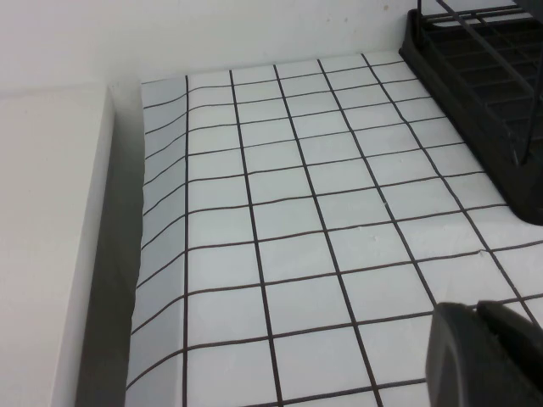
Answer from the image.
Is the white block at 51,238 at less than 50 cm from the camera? Yep.
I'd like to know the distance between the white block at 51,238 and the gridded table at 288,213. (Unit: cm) Approximately 18.6 cm.
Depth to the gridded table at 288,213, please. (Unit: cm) Approximately 40.3 cm.
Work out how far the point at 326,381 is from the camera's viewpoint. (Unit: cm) Approximately 29.5 cm.
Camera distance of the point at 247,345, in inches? Approximately 12.4 in.
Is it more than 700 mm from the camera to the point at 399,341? Nope.
